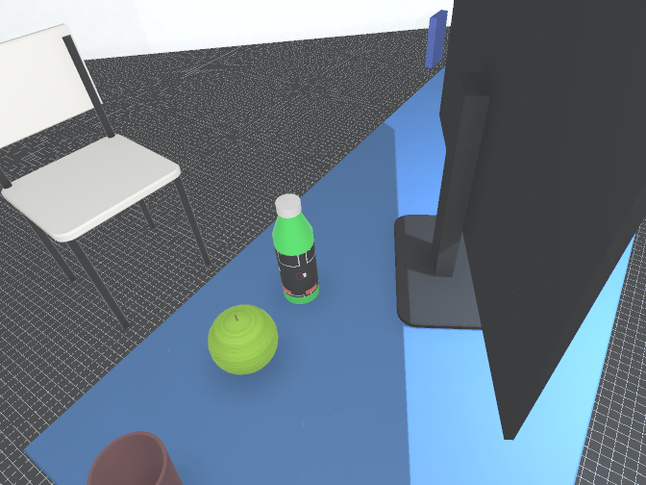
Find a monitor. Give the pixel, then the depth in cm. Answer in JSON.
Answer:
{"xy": [554, 165], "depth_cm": 27.4}

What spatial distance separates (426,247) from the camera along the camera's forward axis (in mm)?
656

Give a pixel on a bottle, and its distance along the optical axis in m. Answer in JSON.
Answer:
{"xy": [295, 251], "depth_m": 0.537}

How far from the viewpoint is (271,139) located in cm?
246.7

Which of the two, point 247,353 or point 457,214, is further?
point 457,214

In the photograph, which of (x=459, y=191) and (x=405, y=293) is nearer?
(x=459, y=191)

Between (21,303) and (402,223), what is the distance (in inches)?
64.90

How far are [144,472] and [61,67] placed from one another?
144.7 centimetres

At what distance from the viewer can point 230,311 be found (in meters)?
0.515

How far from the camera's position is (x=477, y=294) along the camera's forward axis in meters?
0.471

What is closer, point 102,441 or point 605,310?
point 102,441

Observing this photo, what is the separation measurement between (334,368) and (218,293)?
0.207 metres

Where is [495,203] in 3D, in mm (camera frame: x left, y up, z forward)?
(-164, 37, 406)

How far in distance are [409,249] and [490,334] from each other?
0.837 ft

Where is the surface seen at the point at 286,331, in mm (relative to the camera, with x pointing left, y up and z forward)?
(47, -118, 577)

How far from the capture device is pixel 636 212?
192mm

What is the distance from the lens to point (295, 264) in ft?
1.810

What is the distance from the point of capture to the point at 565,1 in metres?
0.262

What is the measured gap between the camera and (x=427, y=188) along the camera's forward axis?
2.552 feet
